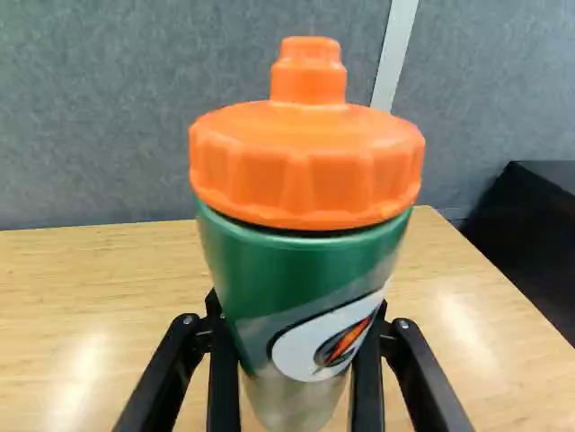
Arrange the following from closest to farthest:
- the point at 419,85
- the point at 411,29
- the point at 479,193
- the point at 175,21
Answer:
the point at 175,21
the point at 411,29
the point at 419,85
the point at 479,193

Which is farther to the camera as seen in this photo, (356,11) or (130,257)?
(130,257)

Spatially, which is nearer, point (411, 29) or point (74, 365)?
point (74, 365)

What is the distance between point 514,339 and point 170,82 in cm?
61.2

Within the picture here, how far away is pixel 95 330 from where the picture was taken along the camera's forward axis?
0.268m

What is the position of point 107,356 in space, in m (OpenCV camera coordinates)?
(-0.223, 0.158, 0.246)

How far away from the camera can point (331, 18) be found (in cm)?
30.2

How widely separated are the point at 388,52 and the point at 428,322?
41.4cm

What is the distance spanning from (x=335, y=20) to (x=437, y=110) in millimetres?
251

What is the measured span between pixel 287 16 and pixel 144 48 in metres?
0.207

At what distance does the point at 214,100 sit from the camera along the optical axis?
345mm

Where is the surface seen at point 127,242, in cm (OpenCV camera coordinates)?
(-31.1, 3.4, 39.0)

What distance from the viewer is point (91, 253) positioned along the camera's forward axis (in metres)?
0.367

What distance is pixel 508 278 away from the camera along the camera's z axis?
497mm

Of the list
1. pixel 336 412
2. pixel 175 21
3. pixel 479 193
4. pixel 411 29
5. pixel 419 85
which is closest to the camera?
pixel 336 412

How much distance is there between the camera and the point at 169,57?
303 mm

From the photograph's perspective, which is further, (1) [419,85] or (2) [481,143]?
(2) [481,143]

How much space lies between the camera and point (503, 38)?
34.0 centimetres

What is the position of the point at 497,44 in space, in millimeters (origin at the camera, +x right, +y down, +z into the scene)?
(345, -306, 345)

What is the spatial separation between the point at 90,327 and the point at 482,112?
29.71 inches

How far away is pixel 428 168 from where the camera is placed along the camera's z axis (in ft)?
1.604

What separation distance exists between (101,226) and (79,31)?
321mm

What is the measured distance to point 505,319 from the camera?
0.968ft
